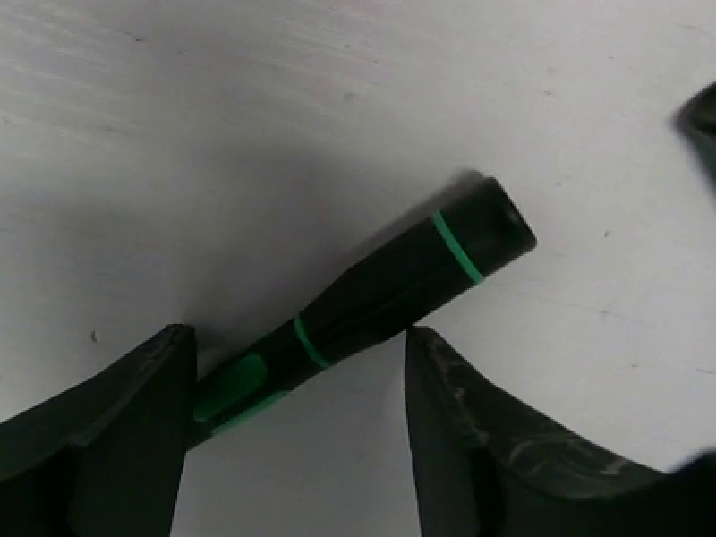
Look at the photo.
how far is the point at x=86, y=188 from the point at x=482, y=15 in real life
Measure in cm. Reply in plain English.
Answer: Around 7.9 cm, point to point.
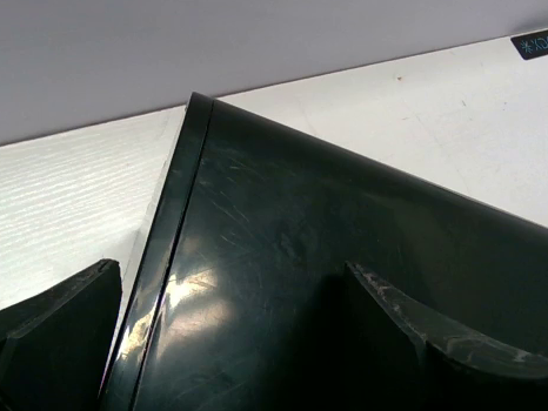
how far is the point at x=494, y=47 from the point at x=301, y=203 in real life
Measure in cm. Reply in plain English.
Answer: Around 51.3 cm, point to point.
